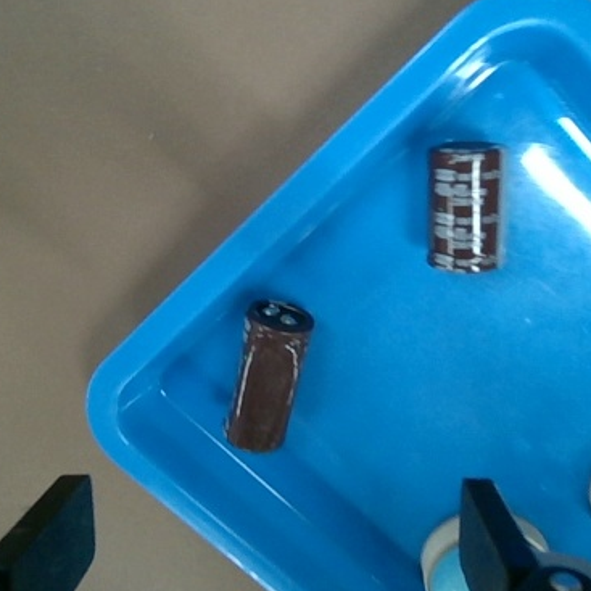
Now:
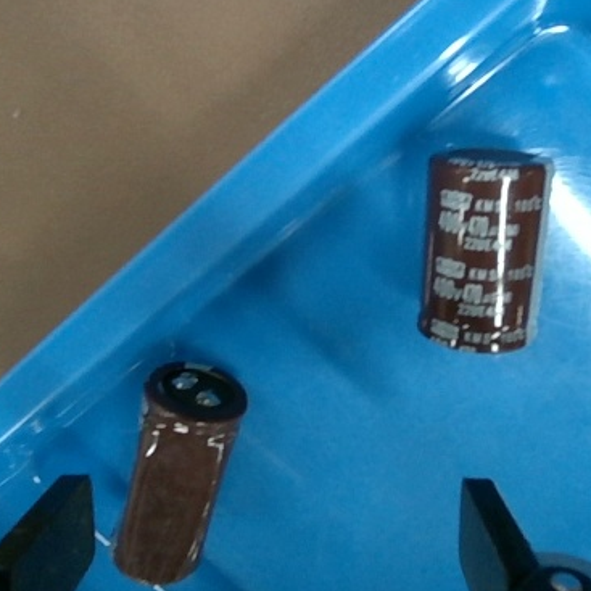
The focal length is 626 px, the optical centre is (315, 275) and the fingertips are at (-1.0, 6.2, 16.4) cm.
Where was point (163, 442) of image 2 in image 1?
[260, 347]
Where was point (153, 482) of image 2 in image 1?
[254, 377]
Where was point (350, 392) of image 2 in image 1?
[384, 313]
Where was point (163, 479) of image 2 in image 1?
[261, 375]
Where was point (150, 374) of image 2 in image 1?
[248, 306]
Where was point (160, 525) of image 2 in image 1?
[259, 410]
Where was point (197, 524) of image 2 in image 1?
[283, 408]
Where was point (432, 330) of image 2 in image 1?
[435, 261]
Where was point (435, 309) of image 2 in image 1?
[437, 247]
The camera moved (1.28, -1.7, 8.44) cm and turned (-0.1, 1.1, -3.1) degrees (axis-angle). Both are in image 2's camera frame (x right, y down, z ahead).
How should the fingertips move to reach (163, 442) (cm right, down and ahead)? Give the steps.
Same point in image 1: (260, 347)
Lens distortion: small
Corrected for the turn = (260, 347) rotated by (0.1, -1.1, 3.1) degrees = (244, 343)
Disparity in y = 343 - 442 = -99 px
Pixels from centre = 343 - 275 = 68 px
Depth = (focal length * move down - pixels from centre * move ahead) / disparity = (626 * (-1.7) - 68 * 8.44) / (-99) = (-1064.2 - 573.92) / (-99) = -1638.12 / (-99) = 16.5 cm
Right of the camera = (x - centre x) * depth / focal length = (163 - 315) * 16.5 / 626 = -4.0 cm
Down from the camera = (y - centre y) * depth / focal length = (442 - 275) * 16.5 / 626 = 4.4 cm
Offset = (right, down, depth) - fingertips = (-4.0, 4.4, 16.5) - (-1.0, 6.2, 16.4) = (-3.0, -1.8, 0.1) cm
Would the fingertips close on that exact spot? no
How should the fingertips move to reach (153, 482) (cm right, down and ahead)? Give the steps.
Same point in image 1: (254, 377)
Lens distortion: small
Corrected for the turn = (254, 377) rotated by (0.1, -1.1, 3.1) degrees = (236, 372)
Disparity in y = 372 - 482 = -110 px
Pixels from centre = 372 - 275 = 97 px
Depth = (focal length * move down - pixels from centre * move ahead) / disparity = (626 * (-1.7) - 97 * 8.44) / (-110) = (-1064.2 - 818.68) / (-110) = -1882.88 / (-110) = 17.1 cm
Right of the camera = (x - centre x) * depth / focal length = (153 - 315) * 17.1 / 626 = -4.4 cm
Down from the camera = (y - centre y) * depth / focal length = (482 - 275) * 17.1 / 626 = 5.7 cm
Offset = (right, down, depth) - fingertips = (-4.4, 5.7, 17.1) - (-1.0, 6.2, 16.4) = (-3.4, -0.5, 0.7) cm
Would the fingertips close on that exact spot? maybe
